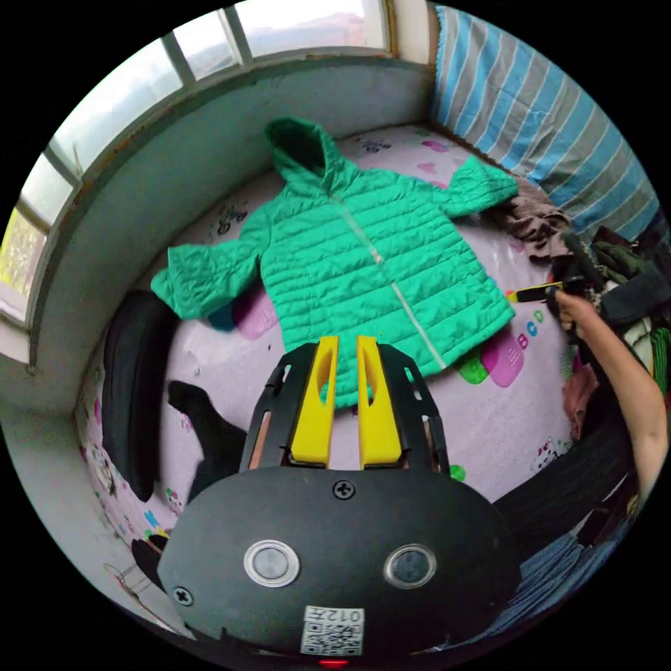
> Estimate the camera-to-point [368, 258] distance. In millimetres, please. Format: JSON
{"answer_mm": 394}
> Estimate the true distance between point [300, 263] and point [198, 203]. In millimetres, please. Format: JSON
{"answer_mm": 552}
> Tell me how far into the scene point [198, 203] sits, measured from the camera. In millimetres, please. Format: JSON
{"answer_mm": 491}
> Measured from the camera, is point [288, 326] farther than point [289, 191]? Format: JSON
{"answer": false}
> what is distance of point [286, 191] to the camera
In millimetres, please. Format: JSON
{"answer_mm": 451}
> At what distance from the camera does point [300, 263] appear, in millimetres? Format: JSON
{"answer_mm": 401}
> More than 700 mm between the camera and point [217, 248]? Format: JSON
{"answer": false}
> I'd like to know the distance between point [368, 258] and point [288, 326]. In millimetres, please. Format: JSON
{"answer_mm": 221}
